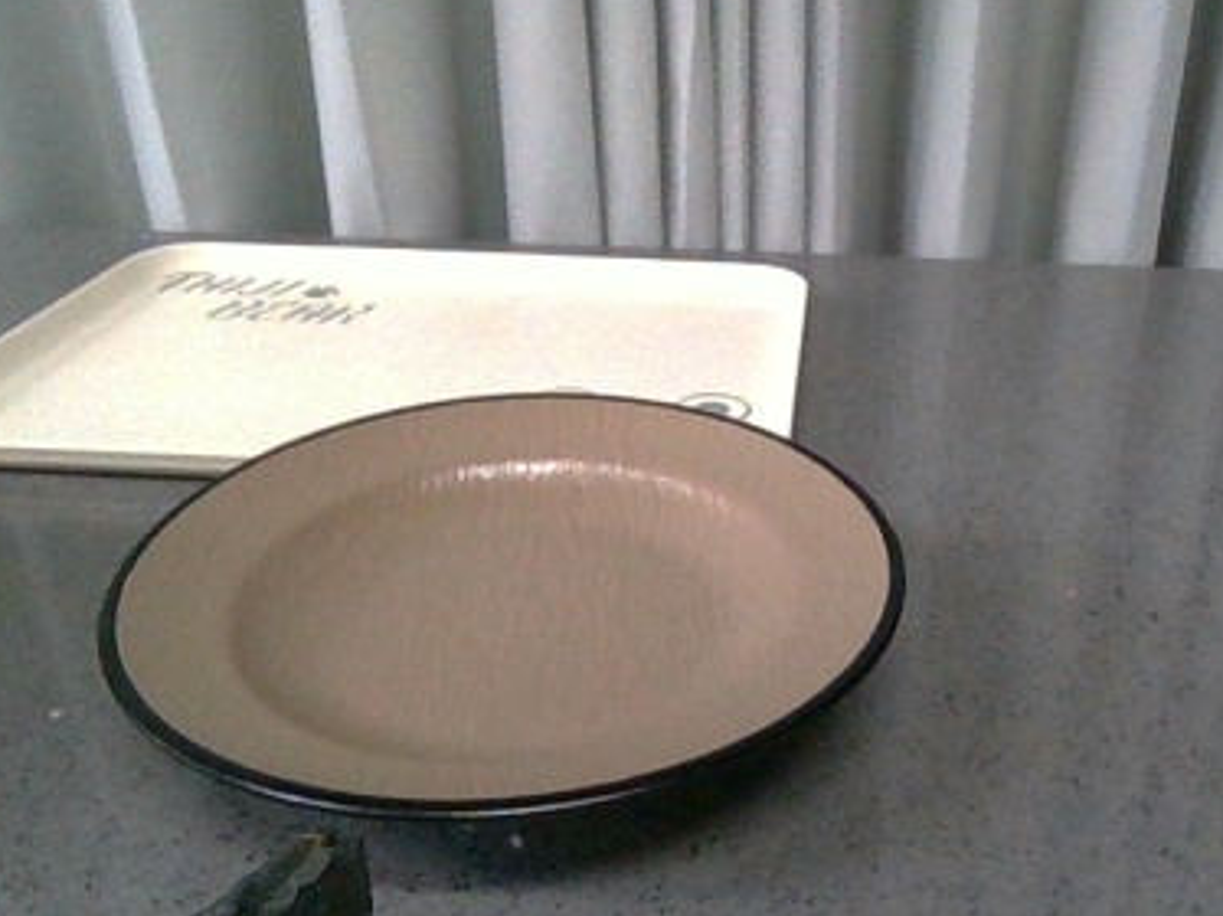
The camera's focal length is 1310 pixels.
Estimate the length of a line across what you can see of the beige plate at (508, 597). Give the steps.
Real size ≈ 21.1 cm
Edges: (103, 606), (900, 606)
Size in pixels = 900 - 103 = 797 px
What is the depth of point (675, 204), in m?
0.776
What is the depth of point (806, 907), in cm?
31.9
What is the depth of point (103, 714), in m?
0.381
